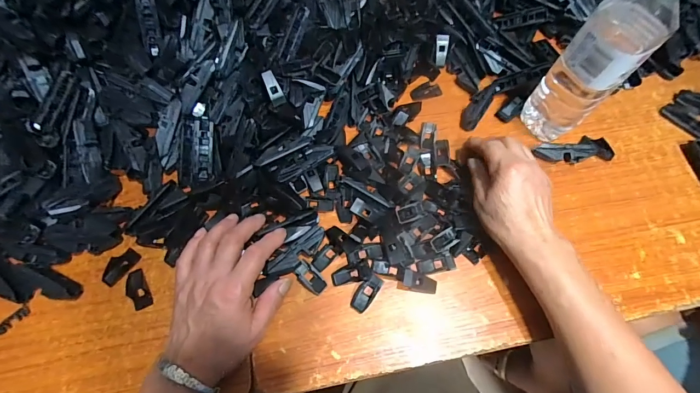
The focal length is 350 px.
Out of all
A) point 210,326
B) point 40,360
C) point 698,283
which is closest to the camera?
point 210,326

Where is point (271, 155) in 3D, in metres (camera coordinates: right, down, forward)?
(-0.089, -0.046, 0.401)

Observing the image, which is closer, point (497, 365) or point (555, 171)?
point (555, 171)

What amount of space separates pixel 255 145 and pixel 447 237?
24.4cm

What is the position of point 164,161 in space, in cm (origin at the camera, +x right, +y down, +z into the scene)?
(-22.3, -4.2, 42.3)

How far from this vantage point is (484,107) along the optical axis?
472 mm

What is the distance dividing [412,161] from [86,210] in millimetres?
374

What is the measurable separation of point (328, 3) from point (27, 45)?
13.61 inches

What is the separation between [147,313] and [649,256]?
0.56m

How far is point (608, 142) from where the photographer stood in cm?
45.6

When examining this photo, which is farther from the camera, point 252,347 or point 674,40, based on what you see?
point 674,40

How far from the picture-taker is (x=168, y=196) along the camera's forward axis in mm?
409

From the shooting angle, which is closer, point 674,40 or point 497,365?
point 674,40

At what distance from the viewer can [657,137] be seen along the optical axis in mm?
464

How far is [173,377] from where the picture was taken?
0.30 m

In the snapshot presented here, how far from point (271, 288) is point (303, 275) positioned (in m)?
0.04

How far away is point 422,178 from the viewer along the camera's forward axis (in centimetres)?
42.9

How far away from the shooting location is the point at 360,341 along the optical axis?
359 mm

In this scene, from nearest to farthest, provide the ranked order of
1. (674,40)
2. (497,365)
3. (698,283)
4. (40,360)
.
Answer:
(40,360), (698,283), (674,40), (497,365)

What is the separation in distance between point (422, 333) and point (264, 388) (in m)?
0.17

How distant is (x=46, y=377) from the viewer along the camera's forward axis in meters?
0.35

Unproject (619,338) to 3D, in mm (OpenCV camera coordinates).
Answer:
(225, 119, 294)

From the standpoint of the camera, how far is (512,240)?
337 mm
